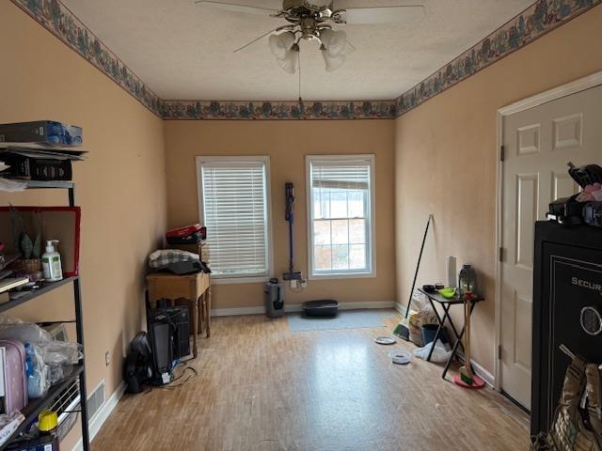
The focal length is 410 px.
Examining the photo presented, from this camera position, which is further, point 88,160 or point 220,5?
point 88,160

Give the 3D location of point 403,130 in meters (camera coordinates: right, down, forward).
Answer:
(1.24, -1.15, 4.93)

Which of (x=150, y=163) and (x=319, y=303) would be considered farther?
(x=319, y=303)

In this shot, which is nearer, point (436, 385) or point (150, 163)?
point (436, 385)

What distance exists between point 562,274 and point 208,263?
12.7 feet

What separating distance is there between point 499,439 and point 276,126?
392 centimetres

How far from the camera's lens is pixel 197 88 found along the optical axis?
434cm

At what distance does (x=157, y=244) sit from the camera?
448 centimetres

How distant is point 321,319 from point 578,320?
3668 millimetres

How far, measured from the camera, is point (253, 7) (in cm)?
210

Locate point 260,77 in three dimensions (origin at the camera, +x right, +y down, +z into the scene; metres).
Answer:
(-0.40, -1.43, 3.97)

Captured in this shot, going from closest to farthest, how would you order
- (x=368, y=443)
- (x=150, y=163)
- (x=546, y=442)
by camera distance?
1. (x=546, y=442)
2. (x=368, y=443)
3. (x=150, y=163)

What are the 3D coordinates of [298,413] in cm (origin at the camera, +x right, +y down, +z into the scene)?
(-2, 131, 285)

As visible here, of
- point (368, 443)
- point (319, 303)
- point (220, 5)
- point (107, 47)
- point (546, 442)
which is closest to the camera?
point (546, 442)

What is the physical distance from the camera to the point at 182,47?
10.2 ft

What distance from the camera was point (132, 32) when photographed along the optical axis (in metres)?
2.81

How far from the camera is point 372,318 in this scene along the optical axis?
4957 mm

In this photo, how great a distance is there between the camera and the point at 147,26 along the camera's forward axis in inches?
107

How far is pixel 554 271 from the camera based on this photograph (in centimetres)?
157

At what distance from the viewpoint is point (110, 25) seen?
2.71 m

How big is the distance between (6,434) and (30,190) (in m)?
1.19

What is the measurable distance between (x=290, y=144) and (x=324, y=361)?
267 cm

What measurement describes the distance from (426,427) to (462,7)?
2.67 m
